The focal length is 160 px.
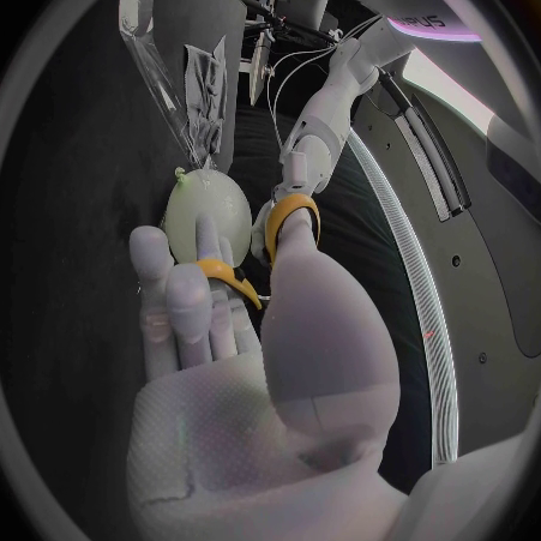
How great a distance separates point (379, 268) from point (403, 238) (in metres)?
0.514

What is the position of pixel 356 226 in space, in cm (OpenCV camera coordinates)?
(77.1, -32.0, 131.4)

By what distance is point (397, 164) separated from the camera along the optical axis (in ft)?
4.423

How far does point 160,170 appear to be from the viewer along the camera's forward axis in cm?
20.7

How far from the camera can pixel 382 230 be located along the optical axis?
4.670ft

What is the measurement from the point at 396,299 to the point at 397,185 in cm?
103.6

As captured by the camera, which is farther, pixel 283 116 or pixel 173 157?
pixel 283 116

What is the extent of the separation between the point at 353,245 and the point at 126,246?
4.420 feet

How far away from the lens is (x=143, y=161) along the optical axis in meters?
0.163

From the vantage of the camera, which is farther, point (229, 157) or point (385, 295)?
point (385, 295)

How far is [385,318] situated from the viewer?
999mm

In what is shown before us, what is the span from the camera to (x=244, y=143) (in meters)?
1.435

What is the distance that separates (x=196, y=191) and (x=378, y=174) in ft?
7.228

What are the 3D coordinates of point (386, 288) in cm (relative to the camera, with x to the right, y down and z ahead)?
(94.6, 11.2, 112.0)

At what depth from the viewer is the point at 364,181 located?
177.2 cm

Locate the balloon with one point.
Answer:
(206,204)

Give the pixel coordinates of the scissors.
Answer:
(287, 214)

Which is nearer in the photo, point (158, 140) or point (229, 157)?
point (158, 140)

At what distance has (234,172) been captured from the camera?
46.98 inches
